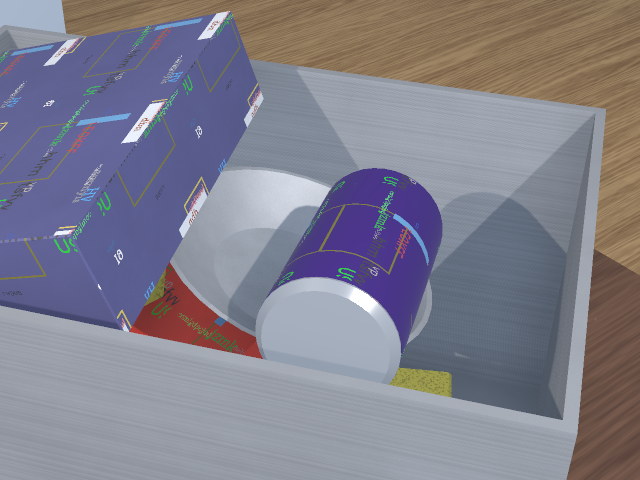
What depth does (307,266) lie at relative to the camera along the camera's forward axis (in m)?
0.436

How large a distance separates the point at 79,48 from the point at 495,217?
271mm

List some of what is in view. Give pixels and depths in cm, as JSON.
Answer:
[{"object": "can", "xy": [354, 279], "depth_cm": 42.6}]

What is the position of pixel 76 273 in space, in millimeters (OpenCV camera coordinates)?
(-103, 14, 423)

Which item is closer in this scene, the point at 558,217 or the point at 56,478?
the point at 56,478

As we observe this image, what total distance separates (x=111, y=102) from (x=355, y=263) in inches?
6.36

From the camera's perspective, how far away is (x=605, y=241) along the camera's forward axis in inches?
88.66

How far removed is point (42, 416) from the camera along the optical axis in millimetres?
442

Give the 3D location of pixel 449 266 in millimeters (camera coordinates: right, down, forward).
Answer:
(84, 17, 653)

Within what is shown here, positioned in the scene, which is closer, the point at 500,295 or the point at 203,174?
the point at 203,174

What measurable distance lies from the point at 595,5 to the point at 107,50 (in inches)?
120.55

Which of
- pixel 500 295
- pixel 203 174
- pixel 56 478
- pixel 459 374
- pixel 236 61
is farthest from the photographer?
pixel 459 374

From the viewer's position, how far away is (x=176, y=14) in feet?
10.616

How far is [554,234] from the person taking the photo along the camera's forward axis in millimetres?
618

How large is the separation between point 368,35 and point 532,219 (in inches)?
102.08

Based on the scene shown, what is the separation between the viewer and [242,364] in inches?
15.39

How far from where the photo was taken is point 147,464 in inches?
17.38

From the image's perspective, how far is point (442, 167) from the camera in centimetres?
61.2
